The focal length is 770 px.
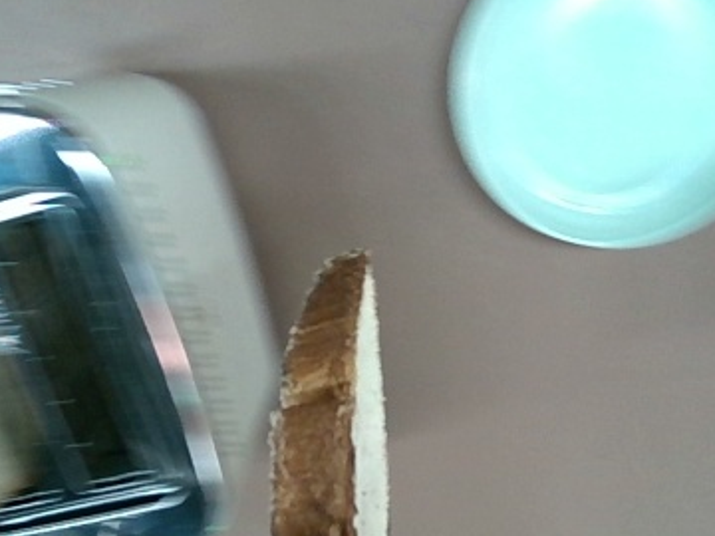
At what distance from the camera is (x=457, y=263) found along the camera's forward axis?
525mm

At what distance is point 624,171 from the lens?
0.491m

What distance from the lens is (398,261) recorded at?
1.728 ft

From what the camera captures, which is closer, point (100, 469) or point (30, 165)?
point (30, 165)

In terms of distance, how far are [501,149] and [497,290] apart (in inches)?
3.92

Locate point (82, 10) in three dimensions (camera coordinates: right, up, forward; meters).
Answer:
(-0.172, 0.161, 0.489)

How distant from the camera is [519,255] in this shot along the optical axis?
521 mm

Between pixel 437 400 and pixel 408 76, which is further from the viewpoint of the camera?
pixel 437 400

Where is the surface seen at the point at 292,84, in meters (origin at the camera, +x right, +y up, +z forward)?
(-0.041, 0.117, 0.495)

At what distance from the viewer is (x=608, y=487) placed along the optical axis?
0.571m

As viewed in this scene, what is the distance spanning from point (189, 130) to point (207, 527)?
23.3 centimetres

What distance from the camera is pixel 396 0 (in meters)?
0.477

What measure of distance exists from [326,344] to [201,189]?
319mm

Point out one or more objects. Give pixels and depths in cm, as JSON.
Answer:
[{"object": "bread slice", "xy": [326, 431], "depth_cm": 14.0}]

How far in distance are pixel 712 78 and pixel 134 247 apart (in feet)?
1.173

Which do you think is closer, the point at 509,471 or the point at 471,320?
the point at 471,320

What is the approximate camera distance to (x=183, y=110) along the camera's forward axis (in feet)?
1.561

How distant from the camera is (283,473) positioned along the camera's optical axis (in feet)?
0.447
